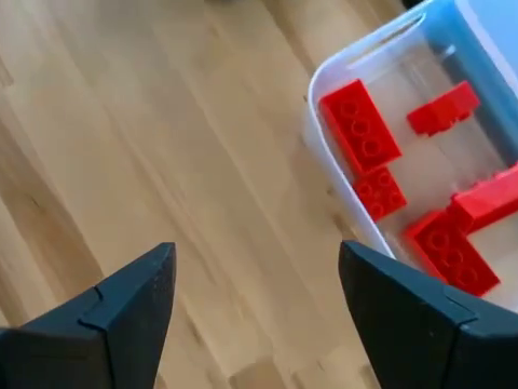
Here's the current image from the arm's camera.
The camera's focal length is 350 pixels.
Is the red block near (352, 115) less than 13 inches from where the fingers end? Yes.
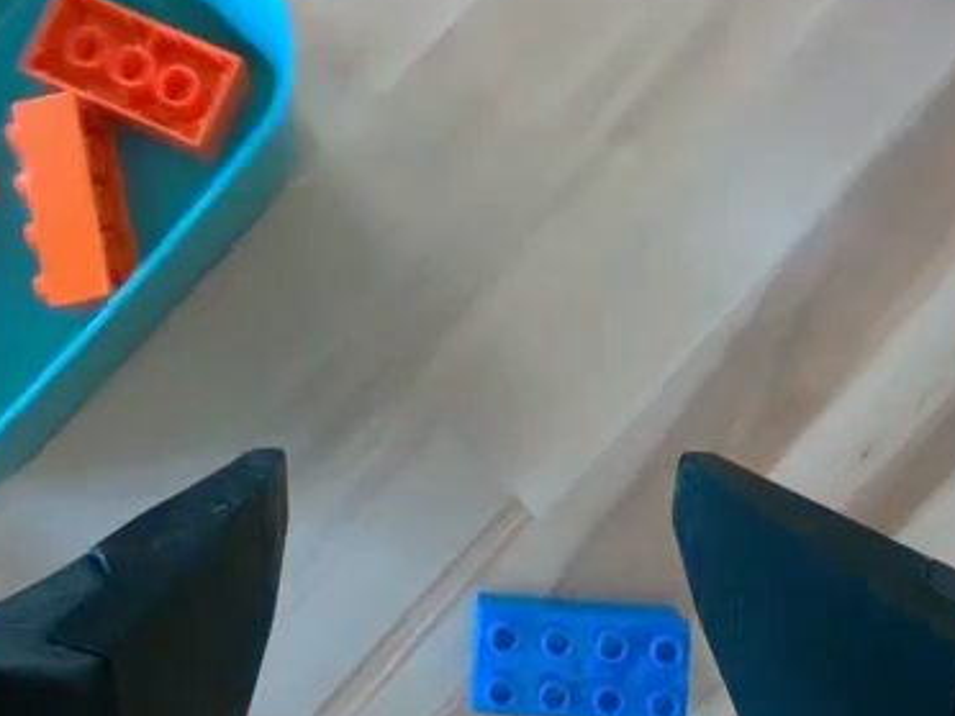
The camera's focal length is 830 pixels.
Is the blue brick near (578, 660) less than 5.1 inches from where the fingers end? No.
